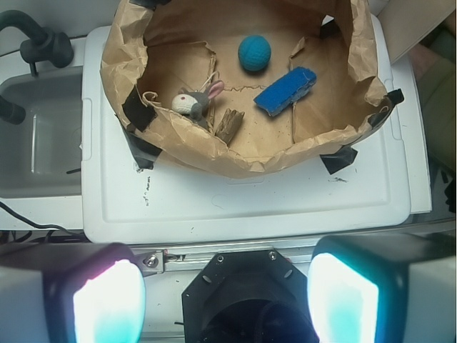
Q: Determine the physical width of the blue sponge. Give it in cm. Tell me briefly.
A: Something like 3.2 centimeters.
Q: From end to end, how long is the blue sponge (cm)? Tell me briefly.
A: I make the blue sponge about 7.2 centimeters.
Q: How long would a straight line from the sink at [36, 135] to the blue sponge at [286, 89] be (cm)? Tell me briefly.
A: They're about 34.6 centimeters apart.
